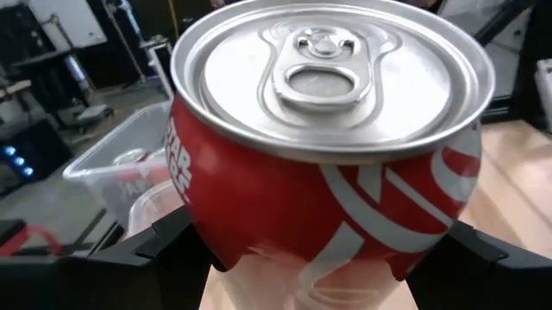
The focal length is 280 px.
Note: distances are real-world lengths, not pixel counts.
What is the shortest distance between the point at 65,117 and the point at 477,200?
4.61m

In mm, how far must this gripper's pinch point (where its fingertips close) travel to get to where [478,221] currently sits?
357

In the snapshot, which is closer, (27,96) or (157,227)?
(157,227)

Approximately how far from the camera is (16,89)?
2971 mm

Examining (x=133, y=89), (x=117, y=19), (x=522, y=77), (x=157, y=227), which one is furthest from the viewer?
(x=133, y=89)

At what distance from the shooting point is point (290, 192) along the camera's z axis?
54 mm

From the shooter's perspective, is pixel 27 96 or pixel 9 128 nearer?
pixel 9 128

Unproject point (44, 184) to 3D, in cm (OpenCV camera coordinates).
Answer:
(-227.6, 26.6, 268.3)

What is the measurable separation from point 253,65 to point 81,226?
95.13 inches

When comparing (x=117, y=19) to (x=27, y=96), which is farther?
(x=117, y=19)

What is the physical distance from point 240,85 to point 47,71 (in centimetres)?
466.4

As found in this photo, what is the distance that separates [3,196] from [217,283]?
135.48 inches

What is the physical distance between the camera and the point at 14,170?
269.6 centimetres

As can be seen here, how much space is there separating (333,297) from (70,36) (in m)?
5.02

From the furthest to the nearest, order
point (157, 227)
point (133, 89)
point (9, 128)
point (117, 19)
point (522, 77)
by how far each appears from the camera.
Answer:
point (133, 89) → point (117, 19) → point (9, 128) → point (522, 77) → point (157, 227)

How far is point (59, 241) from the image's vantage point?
186.8cm

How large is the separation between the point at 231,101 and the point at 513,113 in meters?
0.65

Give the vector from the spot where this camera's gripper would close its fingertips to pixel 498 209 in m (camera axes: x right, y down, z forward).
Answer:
(0.282, 0.051, 0.258)

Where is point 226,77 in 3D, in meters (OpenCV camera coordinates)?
(-0.012, -0.019, 0.065)

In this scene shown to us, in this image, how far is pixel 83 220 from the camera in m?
2.03

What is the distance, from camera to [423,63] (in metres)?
0.07

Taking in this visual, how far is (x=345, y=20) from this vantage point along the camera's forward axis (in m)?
0.08

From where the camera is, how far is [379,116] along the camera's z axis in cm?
5.7

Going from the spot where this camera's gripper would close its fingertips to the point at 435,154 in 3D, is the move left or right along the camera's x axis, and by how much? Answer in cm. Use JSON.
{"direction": "right", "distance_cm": 2.1}

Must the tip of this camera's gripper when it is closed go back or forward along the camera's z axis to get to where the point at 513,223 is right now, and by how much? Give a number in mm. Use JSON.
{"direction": "forward", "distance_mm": 235}

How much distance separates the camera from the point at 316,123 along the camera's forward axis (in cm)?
5.6

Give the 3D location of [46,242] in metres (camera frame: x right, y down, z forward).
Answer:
(-1.453, 0.533, 1.725)
